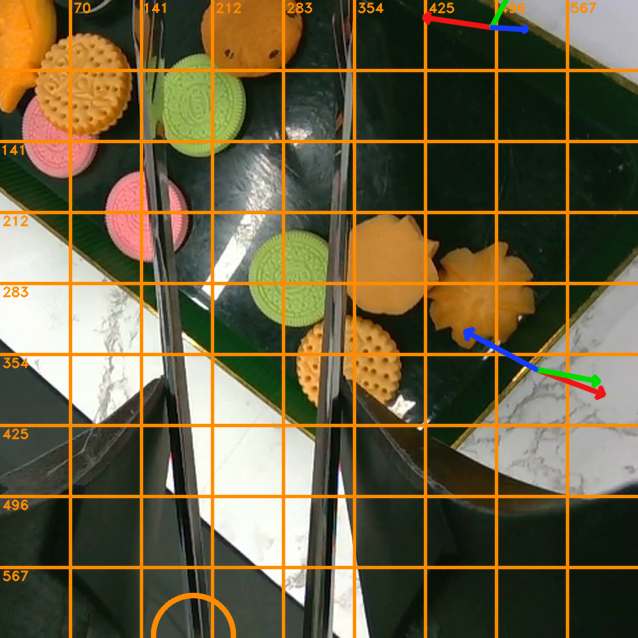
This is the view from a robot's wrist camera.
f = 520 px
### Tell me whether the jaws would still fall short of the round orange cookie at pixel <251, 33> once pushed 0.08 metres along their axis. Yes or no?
yes

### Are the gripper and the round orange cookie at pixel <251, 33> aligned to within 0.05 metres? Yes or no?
yes

